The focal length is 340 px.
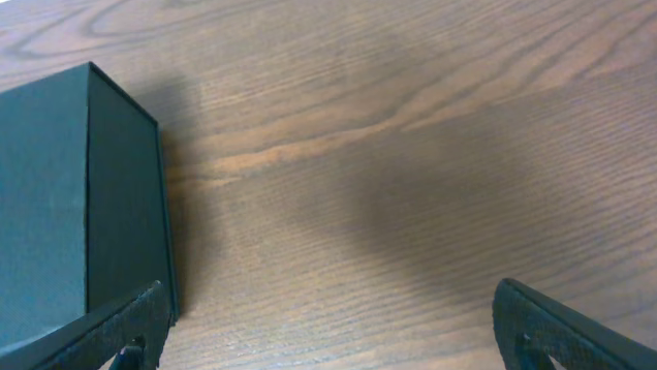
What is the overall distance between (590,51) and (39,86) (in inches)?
16.69

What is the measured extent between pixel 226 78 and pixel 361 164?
16.2 centimetres

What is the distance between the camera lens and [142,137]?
27.5cm

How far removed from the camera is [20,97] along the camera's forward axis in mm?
229

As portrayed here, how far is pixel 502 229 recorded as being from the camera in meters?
0.233

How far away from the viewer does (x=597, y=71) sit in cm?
26.8

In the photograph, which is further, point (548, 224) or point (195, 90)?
point (195, 90)

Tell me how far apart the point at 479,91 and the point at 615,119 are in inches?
3.85

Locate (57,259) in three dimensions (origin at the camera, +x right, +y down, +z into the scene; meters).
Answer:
(-0.146, 0.040, 0.177)

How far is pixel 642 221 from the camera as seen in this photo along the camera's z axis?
0.222 m

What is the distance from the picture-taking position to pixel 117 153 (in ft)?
0.771

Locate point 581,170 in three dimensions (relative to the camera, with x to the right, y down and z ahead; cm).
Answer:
(18.1, -1.1, 24.0)

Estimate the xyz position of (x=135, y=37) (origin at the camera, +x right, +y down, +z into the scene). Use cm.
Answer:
(-21.3, -16.3, 36.4)

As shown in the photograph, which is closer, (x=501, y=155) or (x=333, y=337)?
(x=333, y=337)

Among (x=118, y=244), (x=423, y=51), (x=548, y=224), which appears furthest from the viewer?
(x=423, y=51)

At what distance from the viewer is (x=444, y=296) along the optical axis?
222mm

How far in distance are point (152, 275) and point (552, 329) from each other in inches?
9.15

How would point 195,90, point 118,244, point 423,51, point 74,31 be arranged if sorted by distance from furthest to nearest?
point 74,31
point 195,90
point 423,51
point 118,244

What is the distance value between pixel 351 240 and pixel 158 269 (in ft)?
0.460

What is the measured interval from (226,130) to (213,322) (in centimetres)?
15.9

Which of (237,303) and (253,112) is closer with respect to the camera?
(237,303)

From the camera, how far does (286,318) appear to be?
0.756 feet

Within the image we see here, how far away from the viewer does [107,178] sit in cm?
21.7
